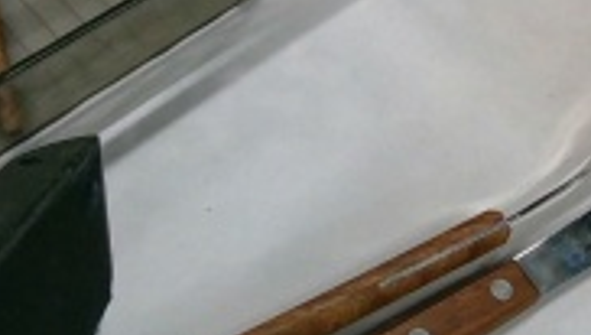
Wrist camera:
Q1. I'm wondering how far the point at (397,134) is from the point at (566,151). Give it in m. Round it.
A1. 0.05 m

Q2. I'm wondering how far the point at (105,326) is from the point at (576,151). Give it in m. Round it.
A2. 0.15 m

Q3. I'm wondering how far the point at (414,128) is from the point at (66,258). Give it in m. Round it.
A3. 0.16 m

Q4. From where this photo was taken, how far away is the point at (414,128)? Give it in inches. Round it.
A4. 9 in

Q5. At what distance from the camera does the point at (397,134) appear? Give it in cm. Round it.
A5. 22 cm

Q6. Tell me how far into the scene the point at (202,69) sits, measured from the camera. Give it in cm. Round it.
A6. 23 cm

